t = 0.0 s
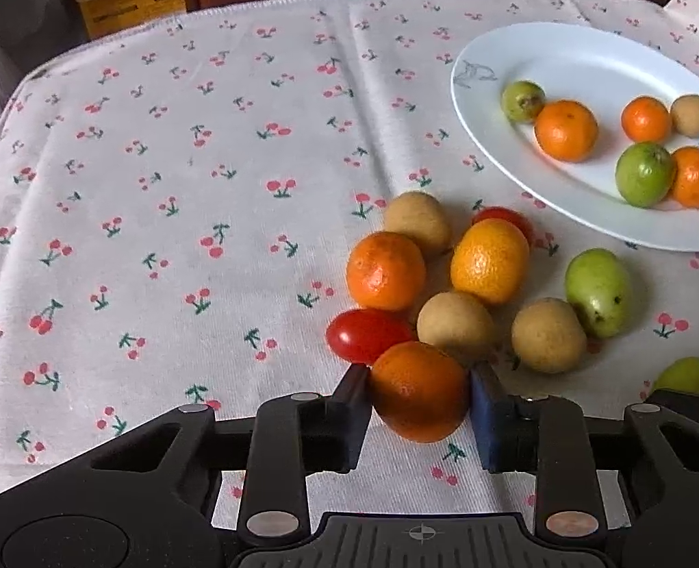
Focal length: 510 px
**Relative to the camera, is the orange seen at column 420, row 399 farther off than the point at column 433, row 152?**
no

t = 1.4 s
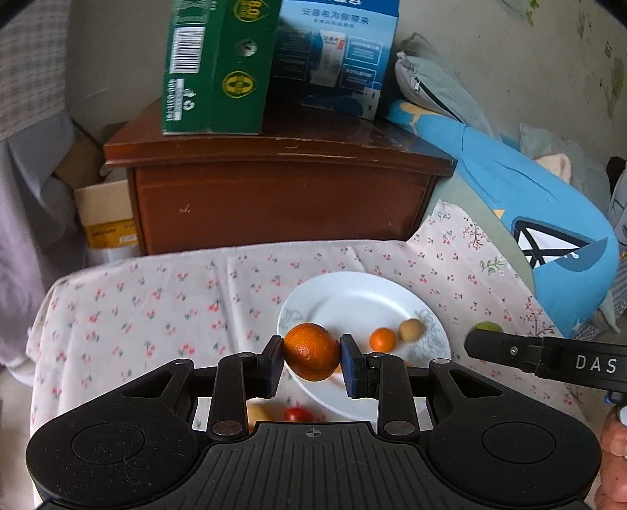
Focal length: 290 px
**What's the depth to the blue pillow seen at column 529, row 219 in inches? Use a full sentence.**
In this image, the depth of the blue pillow seen at column 529, row 219 is roughly 11.9 inches.

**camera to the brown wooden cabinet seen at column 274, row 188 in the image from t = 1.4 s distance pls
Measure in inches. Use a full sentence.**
Relative to the camera, the brown wooden cabinet seen at column 274, row 188 in the image from t = 1.4 s sits at a depth of 14.5 inches.

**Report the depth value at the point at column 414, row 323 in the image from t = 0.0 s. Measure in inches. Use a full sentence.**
The range from the camera to the point at column 414, row 323 in the image from t = 0.0 s is 7.5 inches.

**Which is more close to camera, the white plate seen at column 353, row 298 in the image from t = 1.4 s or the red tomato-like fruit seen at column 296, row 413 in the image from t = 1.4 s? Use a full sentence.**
Of the white plate seen at column 353, row 298 in the image from t = 1.4 s and the red tomato-like fruit seen at column 296, row 413 in the image from t = 1.4 s, the camera is closer to the red tomato-like fruit.

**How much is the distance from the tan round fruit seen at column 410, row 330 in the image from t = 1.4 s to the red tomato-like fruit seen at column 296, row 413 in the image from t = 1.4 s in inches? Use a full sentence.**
The straight-line distance between the tan round fruit seen at column 410, row 330 in the image from t = 1.4 s and the red tomato-like fruit seen at column 296, row 413 in the image from t = 1.4 s is 6.4 inches.

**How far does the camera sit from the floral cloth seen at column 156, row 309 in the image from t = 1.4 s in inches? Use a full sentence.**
The image puts the floral cloth seen at column 156, row 309 in the image from t = 1.4 s at a depth of 11.8 inches.

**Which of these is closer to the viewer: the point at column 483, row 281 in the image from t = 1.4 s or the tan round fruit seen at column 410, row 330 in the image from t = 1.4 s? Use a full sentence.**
Of the point at column 483, row 281 in the image from t = 1.4 s and the tan round fruit seen at column 410, row 330 in the image from t = 1.4 s, the camera is closer to the tan round fruit seen at column 410, row 330 in the image from t = 1.4 s.

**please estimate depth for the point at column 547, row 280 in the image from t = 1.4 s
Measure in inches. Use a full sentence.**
The camera depth at the point at column 547, row 280 in the image from t = 1.4 s is 10.9 inches.

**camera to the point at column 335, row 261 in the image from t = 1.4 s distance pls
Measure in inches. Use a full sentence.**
The camera depth at the point at column 335, row 261 in the image from t = 1.4 s is 16.8 inches.

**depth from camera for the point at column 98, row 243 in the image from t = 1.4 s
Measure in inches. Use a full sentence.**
From the lens, the point at column 98, row 243 in the image from t = 1.4 s is about 17.6 inches away.

